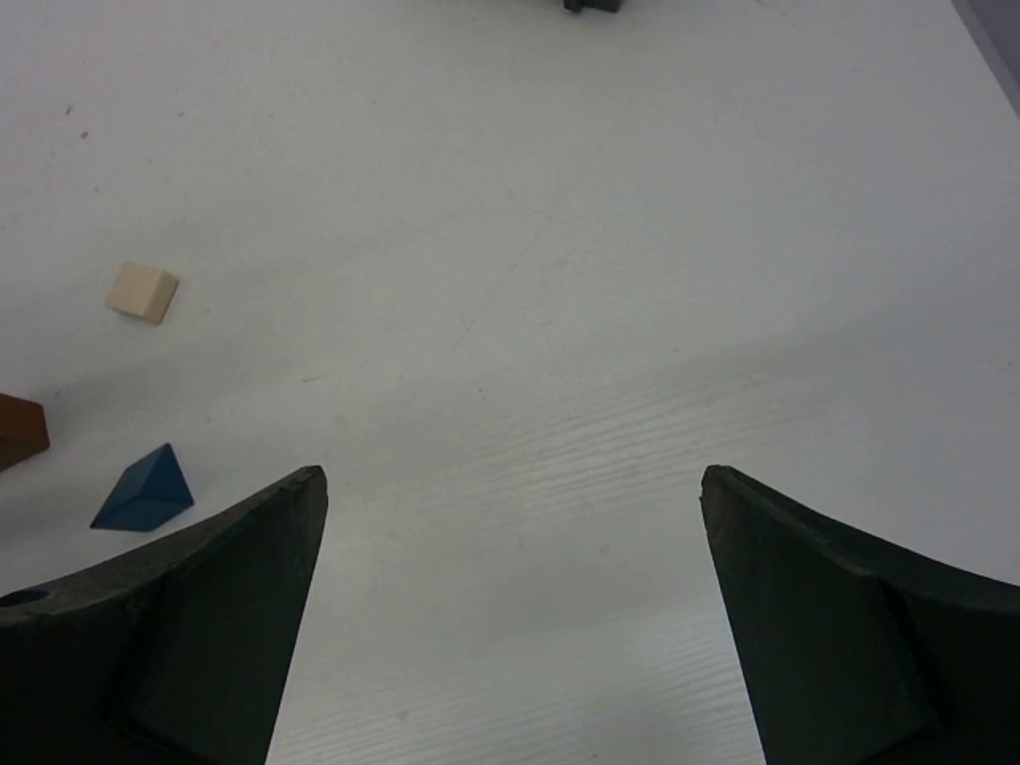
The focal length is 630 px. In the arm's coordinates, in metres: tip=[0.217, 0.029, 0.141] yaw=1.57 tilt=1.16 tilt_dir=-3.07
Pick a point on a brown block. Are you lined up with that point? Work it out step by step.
Brown block: pixel (19, 431)
Spot straight below the gripper: (573, 518)
Error right in the picture ~ -0.297 m
Error up in the picture ~ 0.047 m
Picture right, in the arm's axes = (cos(yaw), sin(yaw)) = (cos(1.57), sin(1.57)) = (0.001, 1.000)
Picture up, in the arm's axes = (-sin(yaw), cos(yaw)) = (-1.000, 0.001)
Move = error right * picture right + error up * picture up = -0.297 * (0.001, 1.000) + 0.047 * (-1.000, 0.001) = (-0.047, -0.297) m
Goal = tip + move = (0.217, 0.029) + (-0.047, -0.297) = (0.170, -0.268) m
Length of the move = sqrt((-0.047)**2 + (-0.297)**2) = 0.301 m
Lined up (within 0.02 m)? 0.301 >= 0.02, so no
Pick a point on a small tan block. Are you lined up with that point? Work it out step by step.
Small tan block: pixel (144, 292)
Spot straight below the gripper: (573, 518)
Error right in the picture ~ -0.240 m
Error up in the picture ~ 0.127 m
Picture right, in the arm's axes = (cos(yaw), sin(yaw)) = (cos(1.57), sin(1.57)) = (0.001, 1.000)
Picture up, in the arm's axes = (-sin(yaw), cos(yaw)) = (-1.000, 0.001)
Move = error right * picture right + error up * picture up = -0.240 * (0.001, 1.000) + 0.127 * (-1.000, 0.001) = (-0.127, -0.240) m
Goal = tip + move = (0.217, 0.029) + (-0.127, -0.240) = (0.090, -0.211) m
Length of the move = sqrt((-0.127)**2 + (-0.240)**2) = 0.272 m
Lined up (within 0.02 m)? 0.272 >= 0.02, so no
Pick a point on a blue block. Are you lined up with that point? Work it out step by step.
Blue block: pixel (144, 490)
Spot straight below the gripper: (573, 518)
Error right in the picture ~ -0.206 m
Error up in the picture ~ 0.013 m
Picture right, in the arm's axes = (cos(yaw), sin(yaw)) = (cos(1.57), sin(1.57)) = (0.001, 1.000)
Picture up, in the arm's axes = (-sin(yaw), cos(yaw)) = (-1.000, 0.001)
Move = error right * picture right + error up * picture up = -0.206 * (0.001, 1.000) + 0.013 * (-1.000, 0.001) = (-0.013, -0.206) m
Goal = tip + move = (0.217, 0.029) + (-0.013, -0.206) = (0.204, -0.177) m
Length of the move = sqrt((-0.013)**2 + (-0.206)**2) = 0.206 m
Lined up (within 0.02 m)? 0.206 >= 0.02, so no
